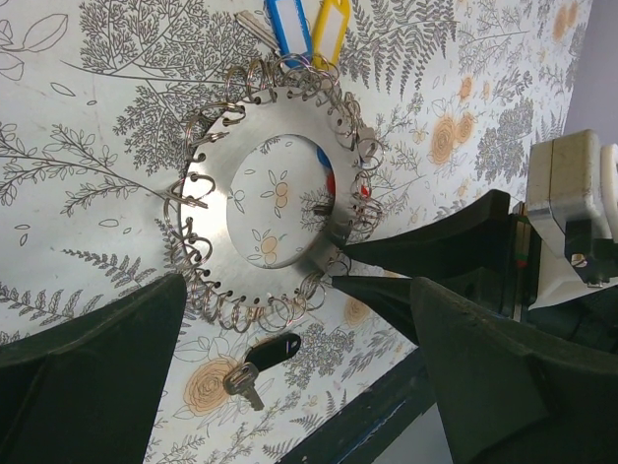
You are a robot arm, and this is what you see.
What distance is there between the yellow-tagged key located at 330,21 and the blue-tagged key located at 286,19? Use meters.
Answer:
0.035 m
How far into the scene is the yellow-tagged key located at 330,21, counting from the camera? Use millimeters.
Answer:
234 mm
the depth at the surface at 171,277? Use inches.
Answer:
5.4 in
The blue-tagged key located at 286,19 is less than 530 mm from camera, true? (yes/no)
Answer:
yes
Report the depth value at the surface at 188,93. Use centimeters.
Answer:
18.8 cm
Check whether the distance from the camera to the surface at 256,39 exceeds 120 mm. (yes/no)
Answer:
yes
